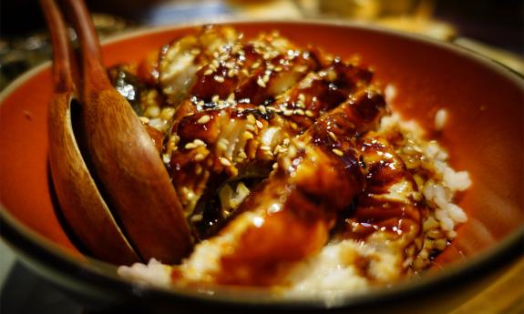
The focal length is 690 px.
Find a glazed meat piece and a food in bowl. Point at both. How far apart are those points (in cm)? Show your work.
Glazed meat piece: pixel (290, 202), depth ≈ 20.3 cm
Food in bowl: pixel (290, 166), depth ≈ 20.8 cm
Gap in the image plane ≈ 1.1 cm
Depth gap = 20.8 - 20.3 = 0.5 cm
Distance = √(gap in the image plane² + depth gap²) = √(1.1² + 0.5²) = 1.2 cm
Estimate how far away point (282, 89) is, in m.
0.262
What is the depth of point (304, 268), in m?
0.208
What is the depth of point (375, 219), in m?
0.224
